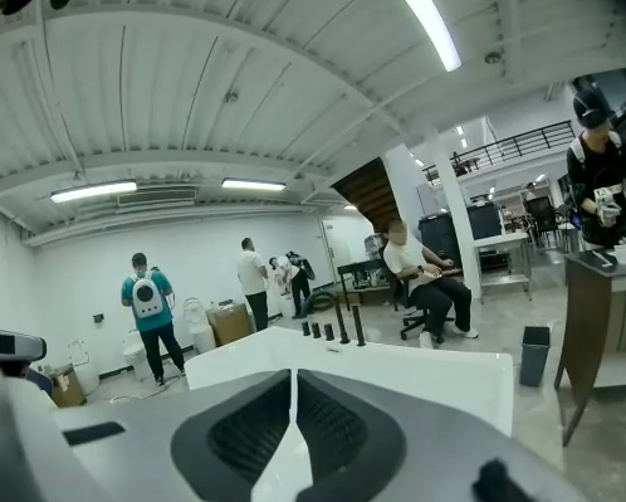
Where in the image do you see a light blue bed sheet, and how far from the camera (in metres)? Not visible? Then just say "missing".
missing

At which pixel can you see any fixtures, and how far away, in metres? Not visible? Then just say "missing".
342,329, 0.9 meters

